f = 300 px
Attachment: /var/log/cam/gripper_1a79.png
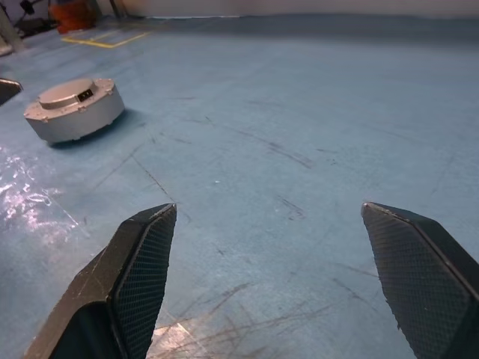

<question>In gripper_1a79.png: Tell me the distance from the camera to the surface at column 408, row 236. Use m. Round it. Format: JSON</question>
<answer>{"estimate_m": 0.08}</answer>
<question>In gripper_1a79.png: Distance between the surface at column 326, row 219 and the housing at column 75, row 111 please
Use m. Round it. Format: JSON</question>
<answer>{"estimate_m": 0.25}</answer>
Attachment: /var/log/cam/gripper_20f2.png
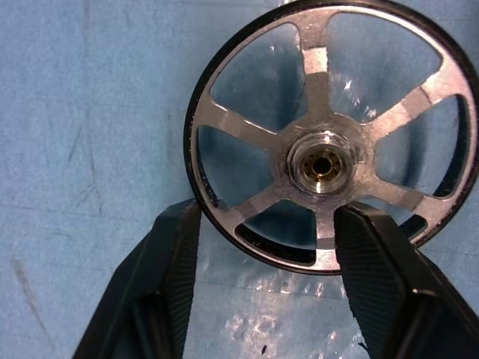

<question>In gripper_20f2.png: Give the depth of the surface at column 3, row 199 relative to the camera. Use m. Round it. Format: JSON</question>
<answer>{"estimate_m": 0.13}</answer>
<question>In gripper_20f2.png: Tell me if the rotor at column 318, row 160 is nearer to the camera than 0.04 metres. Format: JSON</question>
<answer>{"estimate": false}</answer>
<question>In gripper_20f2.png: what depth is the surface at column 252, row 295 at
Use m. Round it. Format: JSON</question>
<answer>{"estimate_m": 0.13}</answer>
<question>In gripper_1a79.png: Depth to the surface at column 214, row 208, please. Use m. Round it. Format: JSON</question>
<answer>{"estimate_m": 0.19}</answer>
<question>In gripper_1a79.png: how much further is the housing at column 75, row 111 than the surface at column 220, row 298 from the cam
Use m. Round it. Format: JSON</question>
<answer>{"estimate_m": 0.14}</answer>
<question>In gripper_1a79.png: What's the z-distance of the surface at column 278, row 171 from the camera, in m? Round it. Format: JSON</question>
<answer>{"estimate_m": 0.21}</answer>
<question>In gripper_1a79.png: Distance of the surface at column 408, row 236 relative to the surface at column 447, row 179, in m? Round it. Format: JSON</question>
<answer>{"estimate_m": 0.13}</answer>
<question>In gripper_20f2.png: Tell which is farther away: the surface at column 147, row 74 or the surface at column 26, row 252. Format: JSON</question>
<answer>{"estimate": "surface at column 26, row 252"}</answer>
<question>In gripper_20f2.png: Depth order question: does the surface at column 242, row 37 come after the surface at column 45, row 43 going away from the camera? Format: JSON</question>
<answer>{"estimate": false}</answer>
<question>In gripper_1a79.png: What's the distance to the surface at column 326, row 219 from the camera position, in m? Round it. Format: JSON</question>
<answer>{"estimate_m": 0.17}</answer>
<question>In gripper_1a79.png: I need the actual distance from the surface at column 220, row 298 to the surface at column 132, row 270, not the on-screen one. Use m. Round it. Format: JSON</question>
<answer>{"estimate_m": 0.09}</answer>
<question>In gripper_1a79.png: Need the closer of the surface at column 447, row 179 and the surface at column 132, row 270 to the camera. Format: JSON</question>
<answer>{"estimate": "surface at column 132, row 270"}</answer>
